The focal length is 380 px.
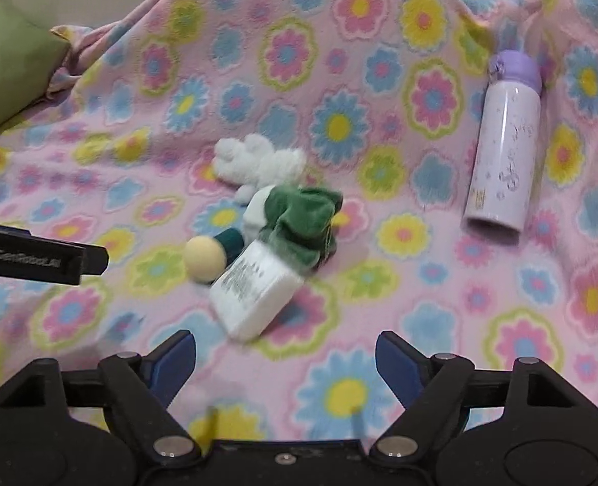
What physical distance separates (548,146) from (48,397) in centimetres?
42.4

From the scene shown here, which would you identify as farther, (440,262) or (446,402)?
(440,262)

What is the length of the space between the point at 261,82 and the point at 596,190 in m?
0.36

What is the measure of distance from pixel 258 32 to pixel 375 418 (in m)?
0.39

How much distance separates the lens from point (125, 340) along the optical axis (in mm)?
250

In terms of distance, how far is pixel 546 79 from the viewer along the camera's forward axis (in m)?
0.32

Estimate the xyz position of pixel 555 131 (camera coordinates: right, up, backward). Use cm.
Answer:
(26.1, 11.3, -31.2)

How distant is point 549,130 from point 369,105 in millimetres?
194

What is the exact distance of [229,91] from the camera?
409mm

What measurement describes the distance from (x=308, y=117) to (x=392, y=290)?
208mm

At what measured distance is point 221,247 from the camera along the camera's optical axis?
0.30 metres

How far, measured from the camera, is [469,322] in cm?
26.2

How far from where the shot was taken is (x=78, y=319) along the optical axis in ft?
0.86

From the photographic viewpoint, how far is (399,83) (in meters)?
0.36

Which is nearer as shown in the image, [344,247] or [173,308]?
[173,308]

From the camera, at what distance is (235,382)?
22.4 centimetres

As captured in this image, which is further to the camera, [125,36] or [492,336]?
[125,36]

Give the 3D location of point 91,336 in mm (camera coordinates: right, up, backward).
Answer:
(-155, -70, -251)

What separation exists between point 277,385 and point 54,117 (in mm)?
523

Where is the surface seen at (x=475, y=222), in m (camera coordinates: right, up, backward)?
(0.179, 0.021, -0.358)

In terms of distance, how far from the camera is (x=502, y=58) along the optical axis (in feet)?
1.07

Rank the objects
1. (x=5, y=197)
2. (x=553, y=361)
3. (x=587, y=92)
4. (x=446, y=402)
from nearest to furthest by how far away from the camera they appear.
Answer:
(x=446, y=402), (x=553, y=361), (x=587, y=92), (x=5, y=197)

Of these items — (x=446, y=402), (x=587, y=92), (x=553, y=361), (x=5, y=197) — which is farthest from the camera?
(x=5, y=197)
